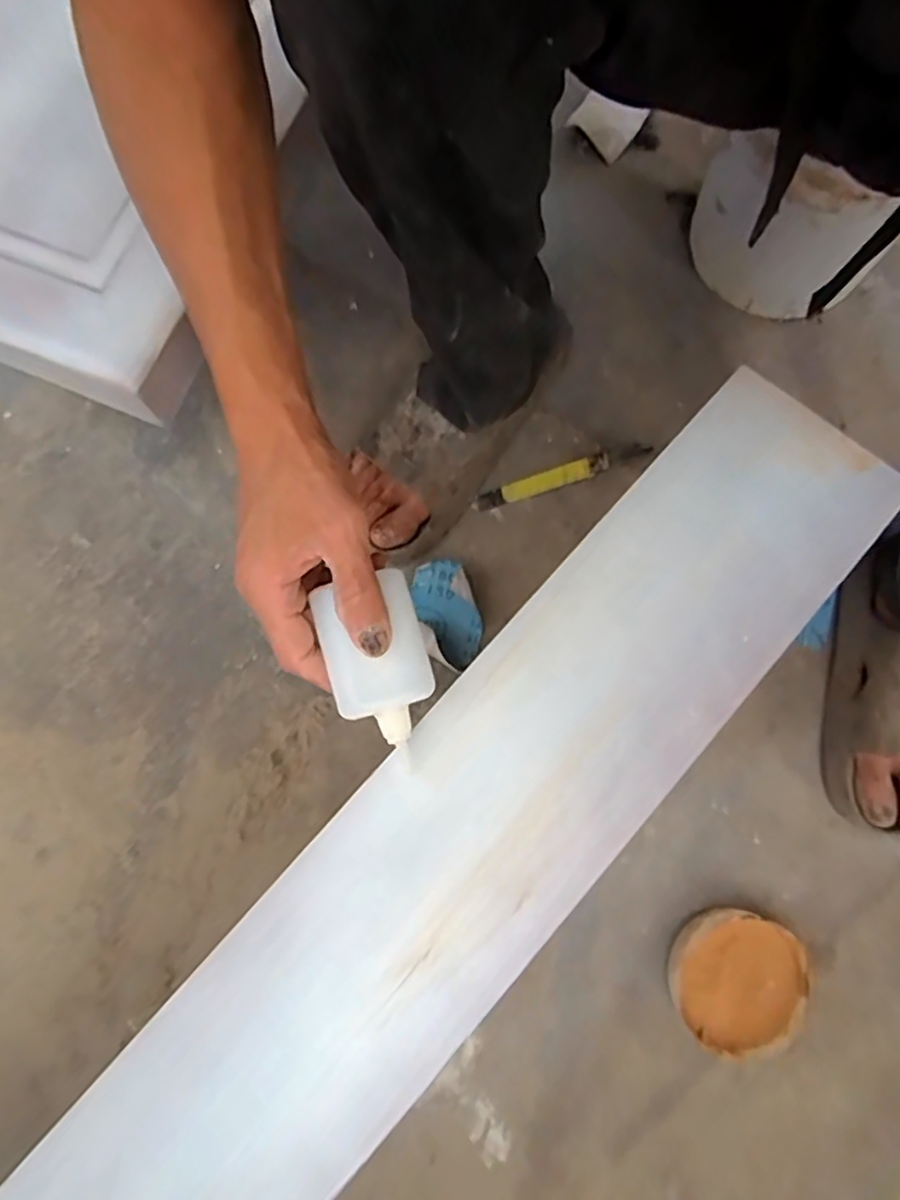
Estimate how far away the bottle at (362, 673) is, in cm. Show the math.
Opposite edges: (318, 588), (410, 768)
Physical size across the view ~ 10.6 cm
Apparent size = sqrt((410 - 318)**2 + (768 - 588)**2) = 202 px
Focal length ~ 660 px
Depth = focal length * physical size / apparent size = 660 * 10.6 / 202 = 34.6 cm
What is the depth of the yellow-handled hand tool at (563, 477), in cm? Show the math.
Opposite edges: (475, 508), (652, 446)
Physical size across the view ~ 17.2 cm
Apparent size = sqrt((652 - 475)**2 + (508 - 446)**2) = 188 px
Depth = focal length * physical size / apparent size = 660 * 17.2 / 188 = 60.4 cm
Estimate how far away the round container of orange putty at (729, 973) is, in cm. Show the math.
Opposite edges: (738, 908), (738, 1058)
Physical size across the view ~ 11.2 cm
Apparent size = 1058 - 908 = 150 px
Depth = focal length * physical size / apparent size = 660 * 11.2 / 150 = 49.3 cm
